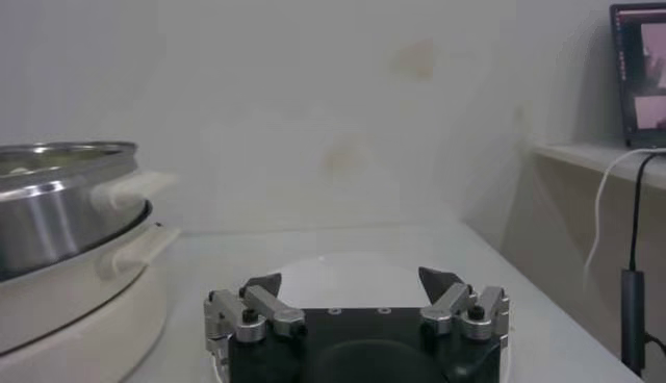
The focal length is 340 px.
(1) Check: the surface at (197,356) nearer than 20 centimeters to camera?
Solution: no
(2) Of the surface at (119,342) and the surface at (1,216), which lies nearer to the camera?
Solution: surface at (1,216)
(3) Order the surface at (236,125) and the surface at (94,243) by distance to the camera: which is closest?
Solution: surface at (94,243)
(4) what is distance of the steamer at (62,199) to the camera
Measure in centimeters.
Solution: 27.0
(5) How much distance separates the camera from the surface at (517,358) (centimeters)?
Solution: 35.1
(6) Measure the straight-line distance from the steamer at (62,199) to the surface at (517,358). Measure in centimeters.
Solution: 44.5
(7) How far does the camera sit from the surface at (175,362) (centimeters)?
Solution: 36.8
